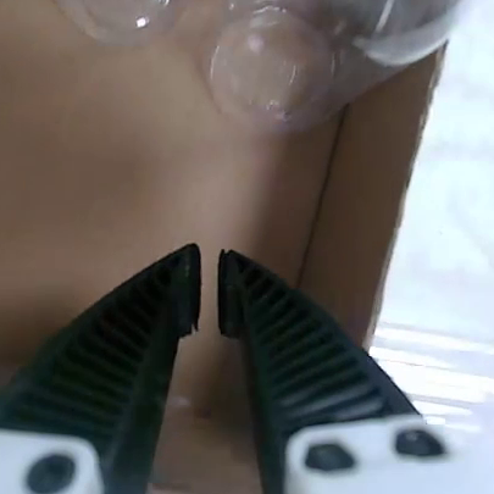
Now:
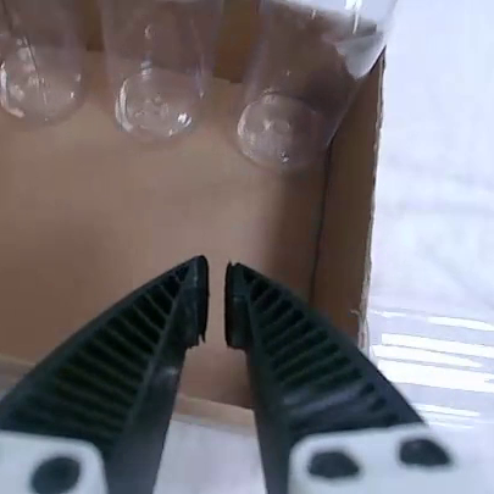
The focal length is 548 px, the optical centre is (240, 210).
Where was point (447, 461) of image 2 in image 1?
on the gripper
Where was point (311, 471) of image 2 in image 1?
on the gripper
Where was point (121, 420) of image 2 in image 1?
on the gripper
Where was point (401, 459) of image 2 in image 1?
on the gripper
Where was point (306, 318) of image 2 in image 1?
on the gripper
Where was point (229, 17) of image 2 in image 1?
out of view
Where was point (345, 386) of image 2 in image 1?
on the gripper
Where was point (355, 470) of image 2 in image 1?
on the gripper
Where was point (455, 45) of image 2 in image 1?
out of view
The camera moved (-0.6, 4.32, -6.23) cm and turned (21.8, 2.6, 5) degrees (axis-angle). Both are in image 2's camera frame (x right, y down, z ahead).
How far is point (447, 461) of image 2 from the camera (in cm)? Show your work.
Match in image 1: it moves with the camera, so can't triangulate
Estimated depth: about 7.4 cm
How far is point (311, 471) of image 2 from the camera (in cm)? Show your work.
Match in image 1: it moves with the camera, so can't triangulate
Estimated depth: about 7.3 cm
